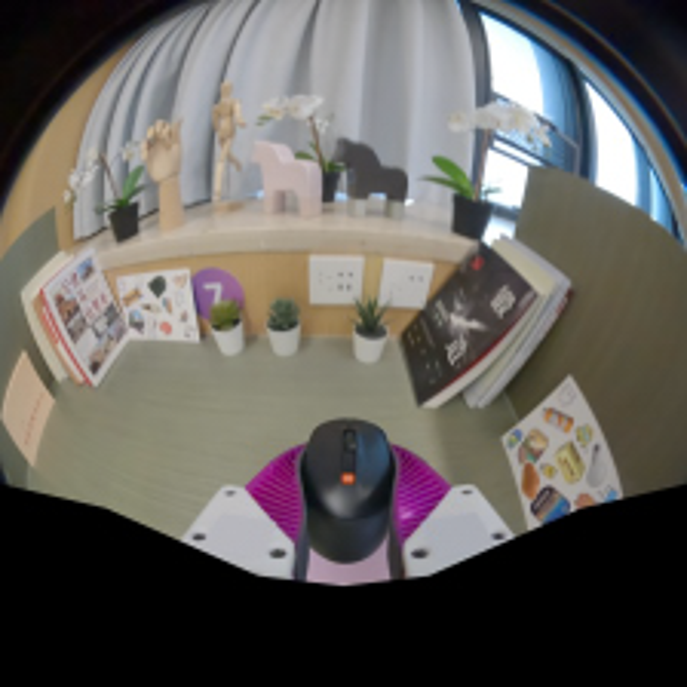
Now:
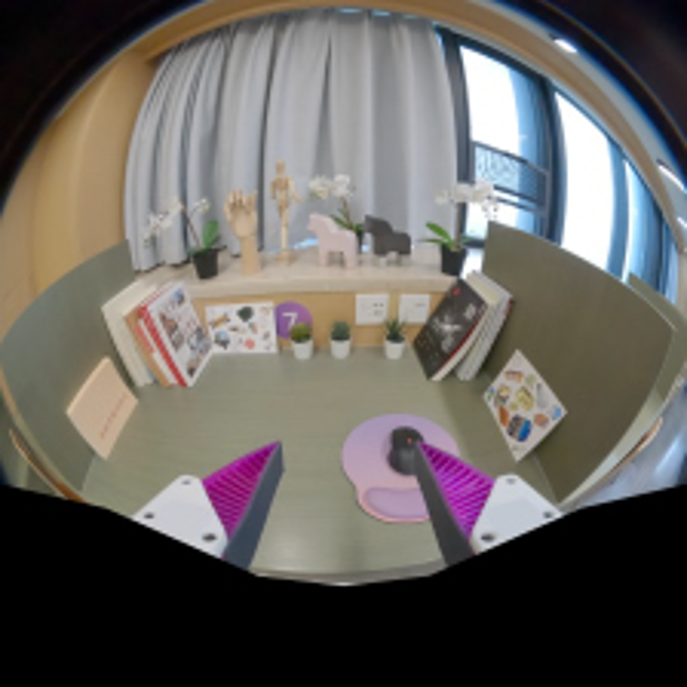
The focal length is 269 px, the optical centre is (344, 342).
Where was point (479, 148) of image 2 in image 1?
[501, 103]
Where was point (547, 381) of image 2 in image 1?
[609, 444]
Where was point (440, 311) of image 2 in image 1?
[447, 292]
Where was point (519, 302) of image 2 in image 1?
[581, 296]
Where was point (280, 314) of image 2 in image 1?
[200, 286]
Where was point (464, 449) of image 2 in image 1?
hidden
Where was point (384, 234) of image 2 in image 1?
[366, 169]
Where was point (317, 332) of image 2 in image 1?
[252, 314]
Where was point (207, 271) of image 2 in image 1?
[124, 231]
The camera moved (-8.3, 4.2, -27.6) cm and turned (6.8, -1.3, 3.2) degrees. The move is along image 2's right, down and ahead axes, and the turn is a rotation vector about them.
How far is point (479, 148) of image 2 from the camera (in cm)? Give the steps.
In image 1: (501, 103)
Lens distortion: too large to triangulate
Depth by eye ≈ 91.2 cm
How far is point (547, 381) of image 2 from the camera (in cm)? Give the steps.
In image 1: (609, 444)
Lens distortion: too large to triangulate
Depth by eye ≈ 42.2 cm
